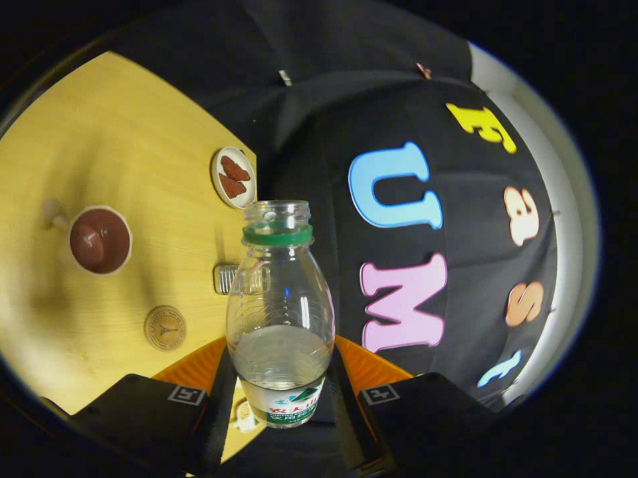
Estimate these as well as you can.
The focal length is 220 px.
Identify the one closer to the camera: the table at <119, 133> or point <392, 172>. Tell me briefly.
Between the table at <119, 133> and point <392, 172>, the lens is nearest to the table at <119, 133>.
Depth of point <351, 362> from the viewer? Roughly is fine. Tell me briefly.
The depth of point <351, 362> is 10 cm.
How far off is the bottle at <280, 312> from whoever took this picture? Roughly is fine. Tell me briefly.
The distance from the camera to the bottle at <280, 312> is 9 cm.
How far is point <163, 317> from me, looking through this camera? Roughly is fine. Tell me briefly.
The distance from the camera to point <163, 317> is 28 cm.
Can you estimate how far the bottle at <280, 312> is from the table at <119, 133>? Roughly is fine. Tell me briefly.
The distance of the table at <119, 133> from the bottle at <280, 312> is about 45 cm.
